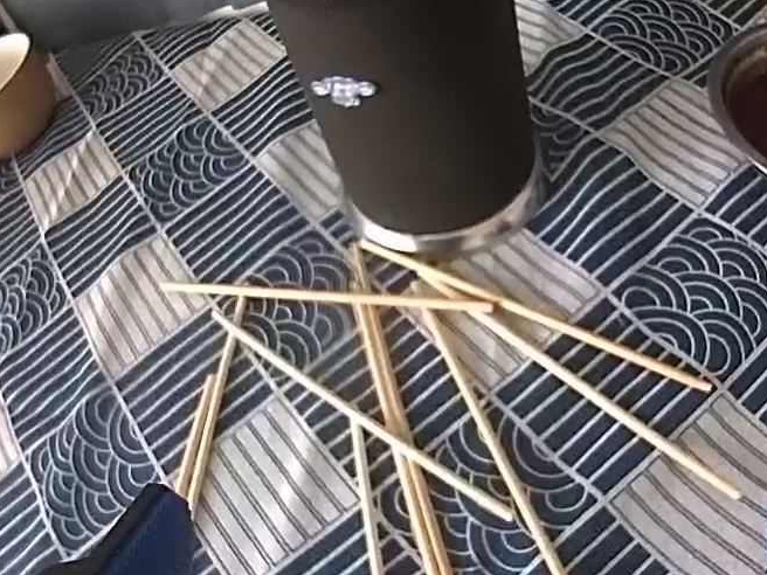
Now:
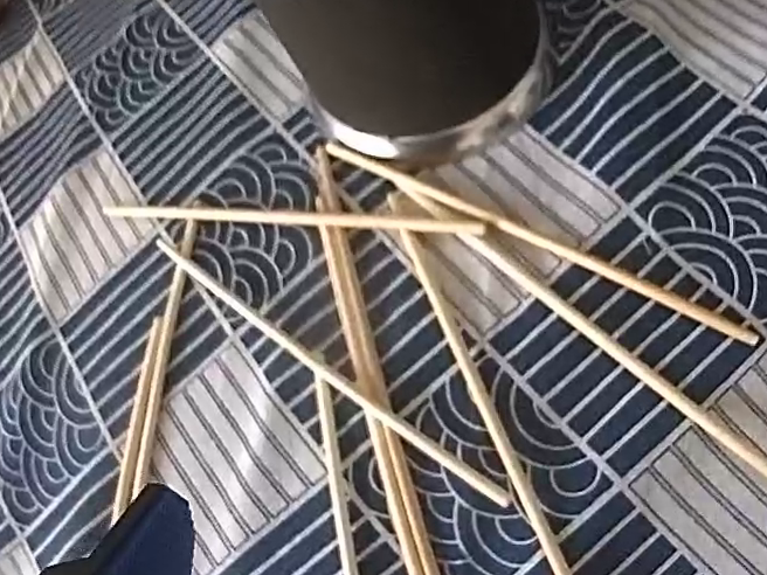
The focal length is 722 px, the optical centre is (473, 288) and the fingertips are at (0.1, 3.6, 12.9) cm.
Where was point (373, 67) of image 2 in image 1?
[406, 174]
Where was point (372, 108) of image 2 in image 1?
[402, 209]
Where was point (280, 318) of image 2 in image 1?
[320, 376]
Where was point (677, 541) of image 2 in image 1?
[651, 547]
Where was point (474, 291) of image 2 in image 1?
[482, 356]
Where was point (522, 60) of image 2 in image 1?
[520, 177]
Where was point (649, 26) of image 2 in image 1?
[623, 149]
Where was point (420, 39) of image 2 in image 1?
[446, 152]
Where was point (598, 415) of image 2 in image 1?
[584, 449]
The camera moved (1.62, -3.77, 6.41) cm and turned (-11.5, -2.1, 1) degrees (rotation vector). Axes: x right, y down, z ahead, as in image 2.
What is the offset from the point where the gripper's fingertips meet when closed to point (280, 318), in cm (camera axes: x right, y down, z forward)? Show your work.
Match in image 1: (320, 376)
Lens distortion: small
With the camera's turn undone = (320, 376) rotated by (11.5, 2.1, -1) degrees = (348, 233)
Parallax in y = 233 - 318 = -85 px
Pixels from centre = 233 - 288 = -55 px
Depth = (focal length * move down - pixels from centre * move ahead) / parallax = (722 * (-3.77) - (-55) * 6.41) / (-85) = (-2721.94 - (-352.55)) / (-85) = -2369.39 / (-85) = 27.9 cm
Right of the camera ~ -7.7 cm
Down from the camera ~ 1.2 cm
Offset = (right, down, depth) - fingertips = (-7.7, 1.2, 27.9) - (0.1, 3.6, 12.9) = (-7.8, -2.4, 15.0) cm
Between the fingers? no
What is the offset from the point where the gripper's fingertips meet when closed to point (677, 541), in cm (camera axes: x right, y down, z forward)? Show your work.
Match in image 1: (651, 547)
Lens distortion: noticeable, but triangulation still works here
With the camera's turn undone = (651, 547) rotated by (11.5, 2.1, -1) degrees = (673, 391)
Parallax in y = 391 - 541 = -150 px
Pixels from centre = 391 - 288 = 103 px
Depth = (focal length * move down - pixels from centre * move ahead) / parallax = (722 * (-3.77) - 103 * 6.41) / (-150) = (-2721.94 - 660.23) / (-150) = -3382.17 / (-150) = 22.5 cm
Right of the camera ~ 6.9 cm
Down from the camera ~ 8.5 cm
Offset = (right, down, depth) - fingertips = (6.9, 8.5, 22.5) - (0.1, 3.6, 12.9) = (6.8, 4.9, 9.6) cm
Between the fingers? no
